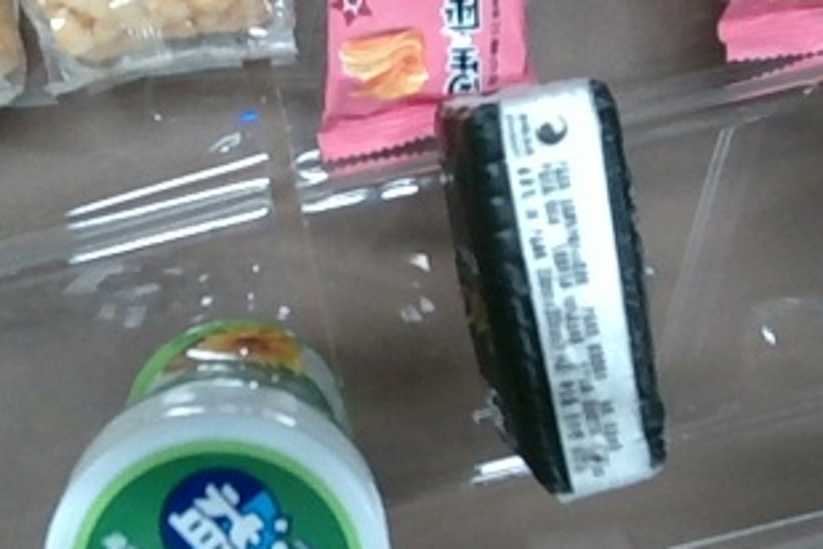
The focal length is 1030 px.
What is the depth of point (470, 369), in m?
0.328
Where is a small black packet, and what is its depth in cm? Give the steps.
Position in the image: (534, 166)
Endpoints: (520, 88), (589, 493)
Apparent size = √((589 - 520)² + (493 - 88)²) = 411 px
Actual size ≈ 7.5 cm
Depth = focal length × actual size / apparent size = 1030 × 7.5 / 411 = 18.8 cm
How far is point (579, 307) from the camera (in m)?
0.184
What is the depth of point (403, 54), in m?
0.253
